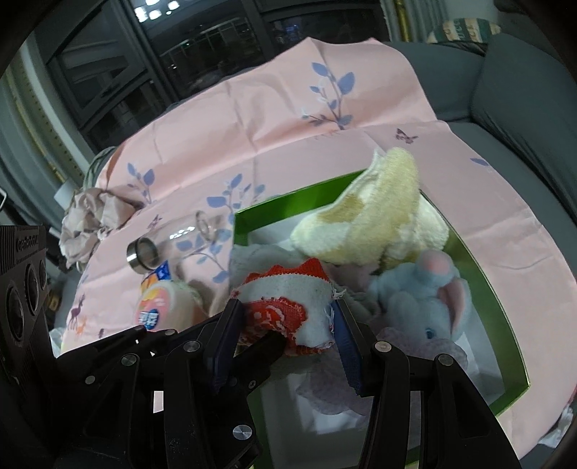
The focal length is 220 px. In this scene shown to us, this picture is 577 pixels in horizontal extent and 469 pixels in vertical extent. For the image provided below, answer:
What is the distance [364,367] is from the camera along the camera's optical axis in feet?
0.228

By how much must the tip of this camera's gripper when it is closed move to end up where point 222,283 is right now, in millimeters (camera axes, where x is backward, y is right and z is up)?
(-167, -89, -14)

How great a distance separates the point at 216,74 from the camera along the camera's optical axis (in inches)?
35.54

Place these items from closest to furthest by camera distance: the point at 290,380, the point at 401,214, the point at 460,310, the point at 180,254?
the point at 460,310, the point at 401,214, the point at 290,380, the point at 180,254

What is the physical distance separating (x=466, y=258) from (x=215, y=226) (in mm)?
371

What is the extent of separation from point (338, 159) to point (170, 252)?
36.5cm

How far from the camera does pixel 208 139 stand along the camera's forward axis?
0.503m

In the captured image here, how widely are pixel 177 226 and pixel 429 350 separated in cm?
36.7

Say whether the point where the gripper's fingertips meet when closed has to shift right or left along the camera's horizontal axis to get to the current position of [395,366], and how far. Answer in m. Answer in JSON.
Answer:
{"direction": "right", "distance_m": 0.038}

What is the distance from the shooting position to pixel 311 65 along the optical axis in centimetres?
39.4

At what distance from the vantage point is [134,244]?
33.7 centimetres

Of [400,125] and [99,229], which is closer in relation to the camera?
[400,125]

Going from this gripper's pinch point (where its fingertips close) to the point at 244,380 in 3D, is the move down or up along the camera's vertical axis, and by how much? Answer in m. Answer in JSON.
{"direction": "down", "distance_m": 0.026}

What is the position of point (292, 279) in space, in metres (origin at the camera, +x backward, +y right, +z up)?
(-0.122, 0.003, -0.018)

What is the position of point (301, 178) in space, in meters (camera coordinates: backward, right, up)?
(-0.381, 0.027, 0.122)

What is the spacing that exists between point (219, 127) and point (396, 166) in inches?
18.46

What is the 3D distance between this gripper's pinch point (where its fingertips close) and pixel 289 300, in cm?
1.8

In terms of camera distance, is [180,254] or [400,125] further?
[400,125]

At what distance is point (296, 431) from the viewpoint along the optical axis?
0.154 meters

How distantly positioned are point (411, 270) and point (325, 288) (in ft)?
0.289

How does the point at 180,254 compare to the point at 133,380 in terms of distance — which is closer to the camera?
the point at 133,380

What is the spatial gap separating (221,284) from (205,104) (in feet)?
1.553

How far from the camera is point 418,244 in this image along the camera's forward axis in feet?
0.562

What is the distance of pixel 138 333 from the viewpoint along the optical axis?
0.382 ft

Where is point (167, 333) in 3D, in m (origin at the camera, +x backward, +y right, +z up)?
(-0.117, -0.074, -0.054)

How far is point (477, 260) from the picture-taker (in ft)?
0.662

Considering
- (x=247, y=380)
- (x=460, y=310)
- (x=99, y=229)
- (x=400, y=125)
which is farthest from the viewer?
(x=99, y=229)
